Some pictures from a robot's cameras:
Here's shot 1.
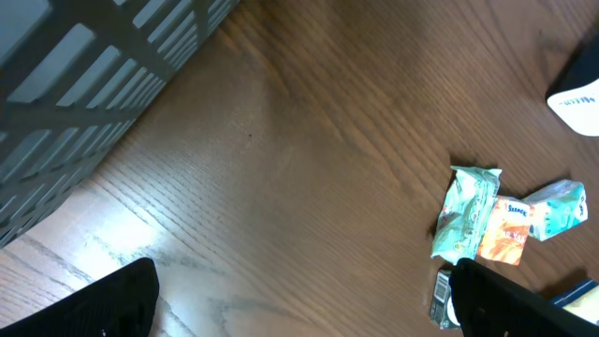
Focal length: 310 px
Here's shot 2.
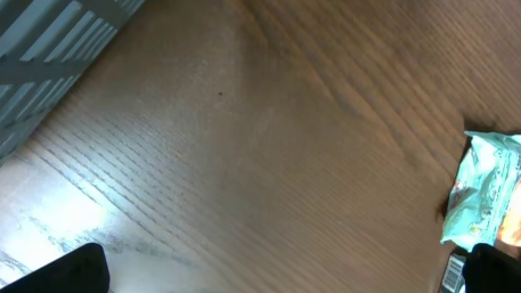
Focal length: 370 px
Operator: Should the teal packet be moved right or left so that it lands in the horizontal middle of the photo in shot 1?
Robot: left
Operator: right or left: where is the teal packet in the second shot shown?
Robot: right
